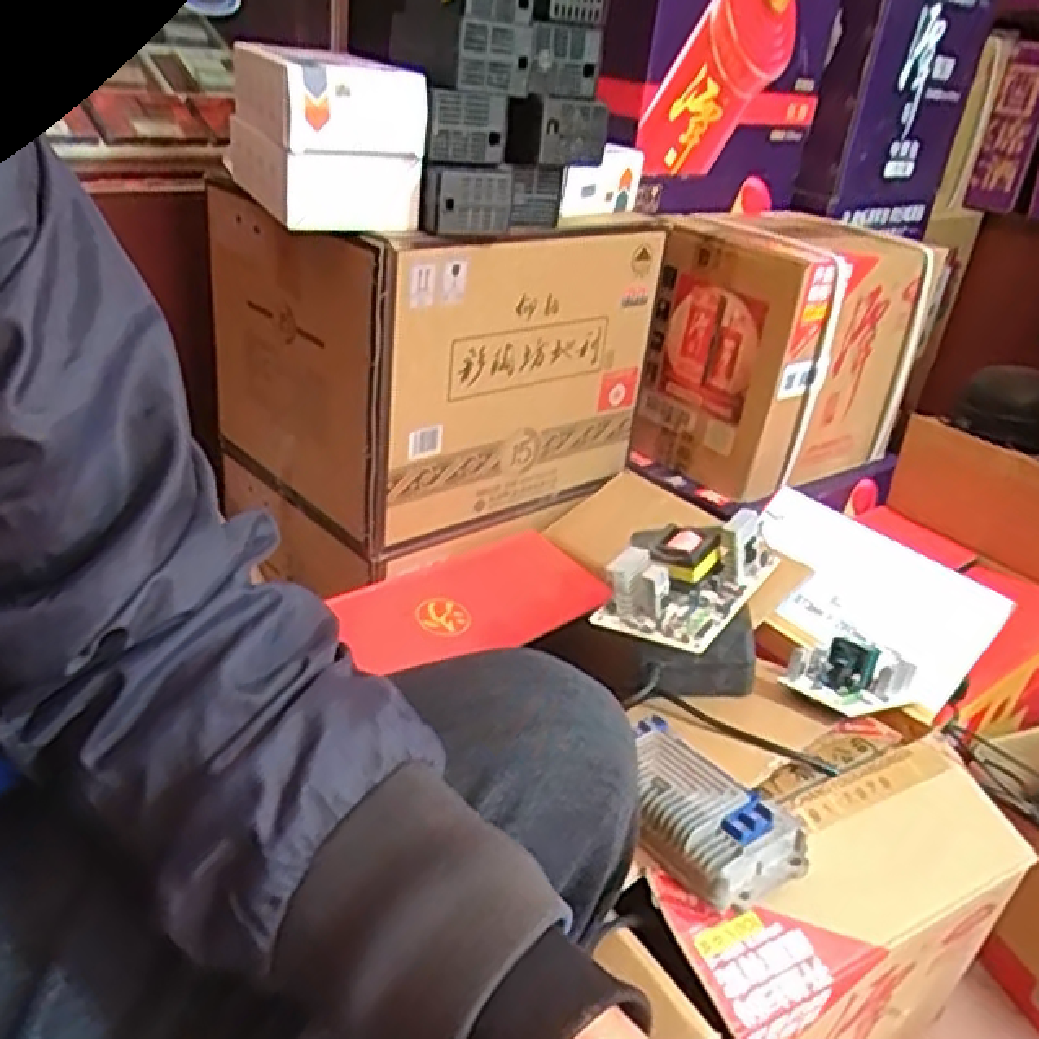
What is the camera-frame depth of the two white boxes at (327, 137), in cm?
83.6
